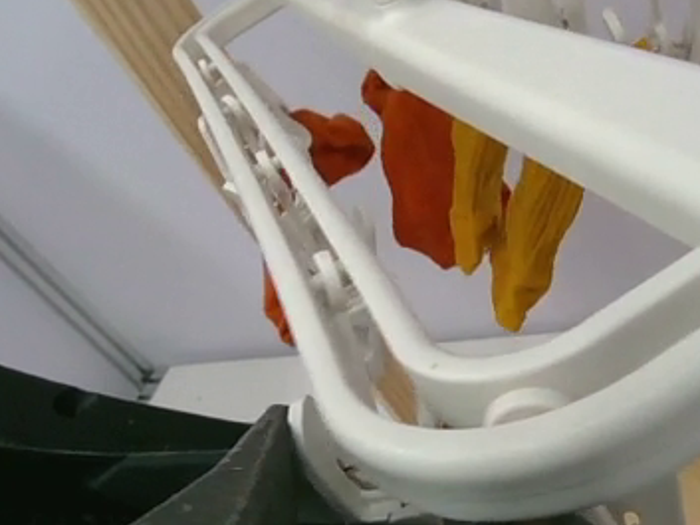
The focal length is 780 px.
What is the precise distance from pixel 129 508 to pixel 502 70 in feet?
0.39

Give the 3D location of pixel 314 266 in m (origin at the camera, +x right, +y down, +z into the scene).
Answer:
(-0.006, 0.001, 0.145)

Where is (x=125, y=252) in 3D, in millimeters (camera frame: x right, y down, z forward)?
(-266, -11, 947)

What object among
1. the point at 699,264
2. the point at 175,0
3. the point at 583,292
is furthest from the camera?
the point at 583,292

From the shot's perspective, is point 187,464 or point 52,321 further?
point 52,321

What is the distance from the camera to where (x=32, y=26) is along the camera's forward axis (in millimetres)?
729

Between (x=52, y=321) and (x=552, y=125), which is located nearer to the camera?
(x=552, y=125)

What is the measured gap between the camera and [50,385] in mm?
166

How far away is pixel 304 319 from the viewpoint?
0.412 feet

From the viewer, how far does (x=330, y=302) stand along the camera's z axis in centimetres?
13.3

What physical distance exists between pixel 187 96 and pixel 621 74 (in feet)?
0.98

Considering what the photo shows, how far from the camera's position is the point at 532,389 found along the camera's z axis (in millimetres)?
88

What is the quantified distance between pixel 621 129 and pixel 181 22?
0.31 meters

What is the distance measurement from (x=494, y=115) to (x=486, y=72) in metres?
0.01

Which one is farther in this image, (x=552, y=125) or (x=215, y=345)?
(x=215, y=345)

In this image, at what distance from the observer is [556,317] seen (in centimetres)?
75.7

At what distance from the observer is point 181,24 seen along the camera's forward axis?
0.39 metres

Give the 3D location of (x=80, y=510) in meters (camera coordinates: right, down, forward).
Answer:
(-0.055, 0.051, 0.159)

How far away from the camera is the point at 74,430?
0.523 ft

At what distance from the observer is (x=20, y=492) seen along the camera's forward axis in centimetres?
15.7

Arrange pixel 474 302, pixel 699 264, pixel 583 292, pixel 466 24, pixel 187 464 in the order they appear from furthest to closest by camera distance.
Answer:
pixel 474 302 → pixel 583 292 → pixel 466 24 → pixel 187 464 → pixel 699 264

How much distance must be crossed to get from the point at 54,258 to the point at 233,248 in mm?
292

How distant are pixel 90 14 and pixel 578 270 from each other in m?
0.48
